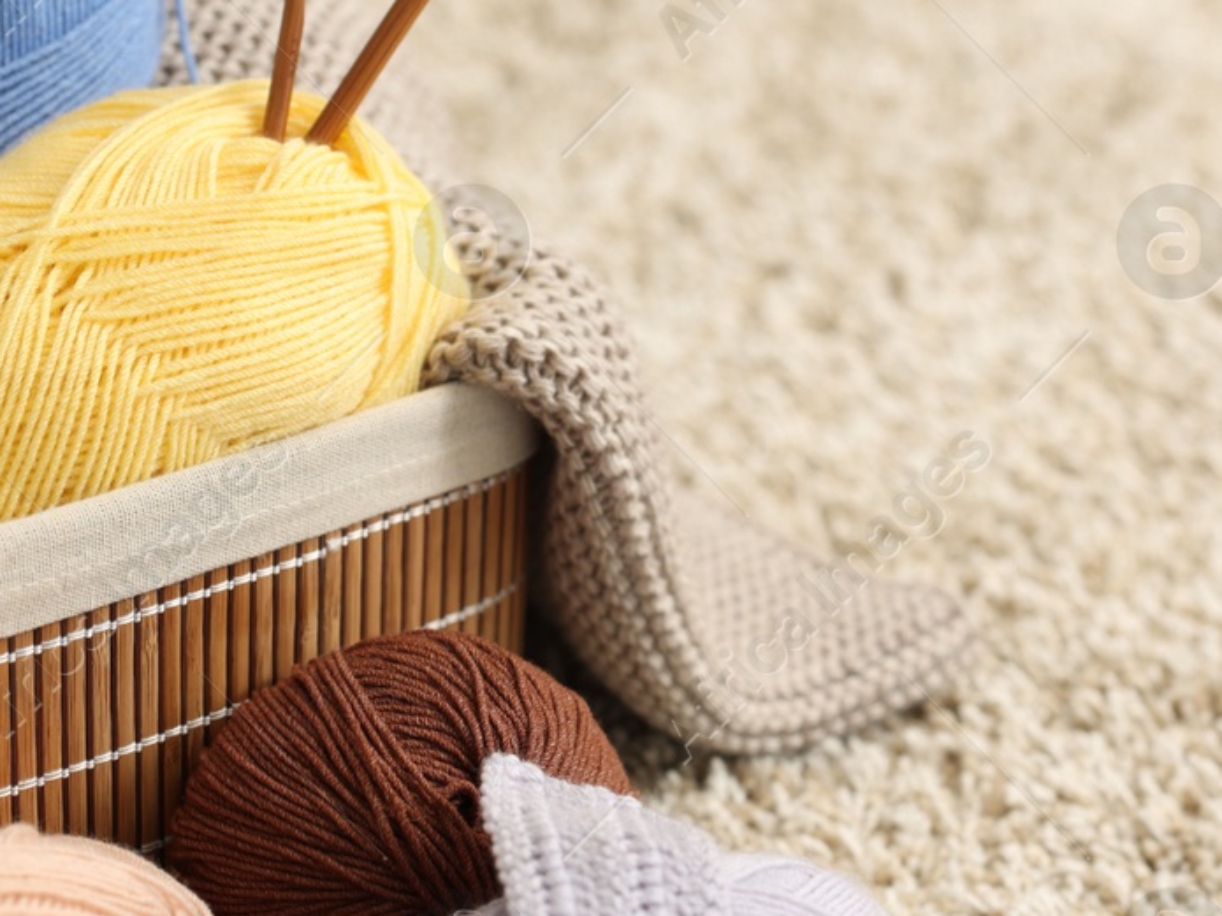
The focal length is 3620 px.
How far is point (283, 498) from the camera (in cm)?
63.8
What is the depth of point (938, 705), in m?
0.761
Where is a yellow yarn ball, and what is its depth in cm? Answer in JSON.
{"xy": [125, 303], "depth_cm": 63.0}
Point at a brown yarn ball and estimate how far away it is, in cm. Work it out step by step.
Position in the image: (368, 792)
Edges: (192, 881), (570, 690)
Span in pixels = √((570 - 192)² + (881 - 690)²) = 424 px
Physical span ≈ 7.4 cm
Depth = focal length · physical span / span in pixels = 3620 · 7.4 / 424 = 63.2 cm
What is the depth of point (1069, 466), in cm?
84.7
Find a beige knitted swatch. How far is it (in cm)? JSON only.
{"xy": [609, 473], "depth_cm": 67.2}
